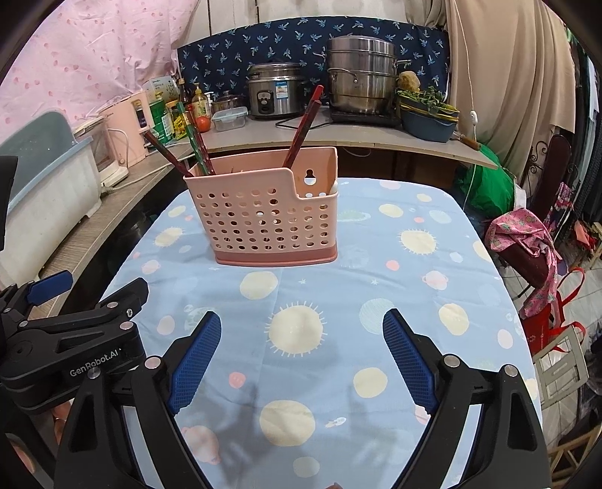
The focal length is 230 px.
Between pixel column 187, row 85 and pixel column 464, row 90, the one that comes first in depth is pixel column 464, row 90.
The segment joining pixel column 187, row 85 and pixel column 139, row 264 has a length of 47.5 inches.
Pixel column 287, row 387 sits 8.3 inches from the camera.
The distance between the lens and pixel column 171, row 288 is 12.3 inches.
